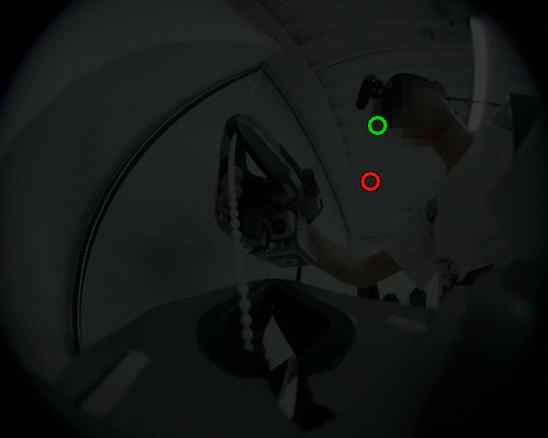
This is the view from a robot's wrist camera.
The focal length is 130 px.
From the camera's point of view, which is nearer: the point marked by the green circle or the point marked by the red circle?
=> point marked by the green circle
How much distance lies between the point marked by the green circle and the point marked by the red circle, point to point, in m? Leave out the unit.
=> 0.96
